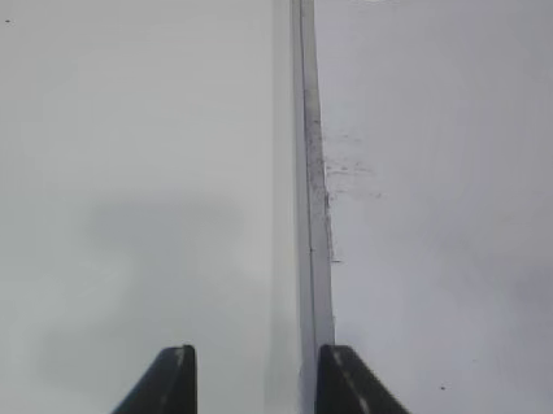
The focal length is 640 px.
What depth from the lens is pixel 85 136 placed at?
0.455 meters

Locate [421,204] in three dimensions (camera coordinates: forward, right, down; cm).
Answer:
(40.5, 9.0, -0.1)

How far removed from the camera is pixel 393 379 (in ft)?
1.087

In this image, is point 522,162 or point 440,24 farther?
point 440,24

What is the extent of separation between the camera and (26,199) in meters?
0.417

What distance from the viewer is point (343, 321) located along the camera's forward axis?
13.91 inches

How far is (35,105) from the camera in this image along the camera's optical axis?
0.476m

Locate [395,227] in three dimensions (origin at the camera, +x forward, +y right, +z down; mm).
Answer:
(394, 72, 13)

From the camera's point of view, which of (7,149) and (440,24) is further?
(440,24)

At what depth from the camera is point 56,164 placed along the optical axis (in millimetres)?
438

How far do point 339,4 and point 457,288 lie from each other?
284mm

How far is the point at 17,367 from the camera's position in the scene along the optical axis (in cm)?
33.8

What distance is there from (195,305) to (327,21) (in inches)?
11.05

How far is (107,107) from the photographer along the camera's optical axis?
476mm

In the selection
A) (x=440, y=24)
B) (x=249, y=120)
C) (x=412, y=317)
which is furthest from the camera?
(x=440, y=24)

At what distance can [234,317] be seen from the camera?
1.178 feet

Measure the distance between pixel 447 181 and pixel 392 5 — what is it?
195 mm

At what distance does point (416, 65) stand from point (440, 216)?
146 millimetres

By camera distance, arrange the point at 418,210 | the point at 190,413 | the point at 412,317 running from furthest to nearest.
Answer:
the point at 418,210, the point at 412,317, the point at 190,413

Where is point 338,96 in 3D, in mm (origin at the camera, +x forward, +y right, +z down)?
(472, 45, -81)

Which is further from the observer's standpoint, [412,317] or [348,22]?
[348,22]

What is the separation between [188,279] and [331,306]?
0.086 meters

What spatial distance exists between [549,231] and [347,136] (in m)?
0.141
